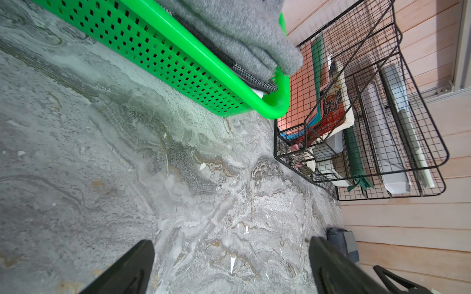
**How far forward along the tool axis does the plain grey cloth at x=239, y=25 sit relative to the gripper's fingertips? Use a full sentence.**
Moving straight along its axis, the tool tip reaches the level of the plain grey cloth at x=239, y=25 after 12.1 cm.

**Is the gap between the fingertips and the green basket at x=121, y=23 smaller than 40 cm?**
yes

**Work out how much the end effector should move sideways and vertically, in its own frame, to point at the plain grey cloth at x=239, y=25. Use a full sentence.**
The in-plane displacement from the gripper axis to the plain grey cloth at x=239, y=25 amounts to 0.7 cm to the right and 11.5 cm up.

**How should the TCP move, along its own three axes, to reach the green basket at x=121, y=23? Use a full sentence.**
Using the gripper's own axes, the move from the fingertips to the green basket at x=121, y=23 is 9.0 cm to the left, 11.4 cm up and 10.2 cm forward.

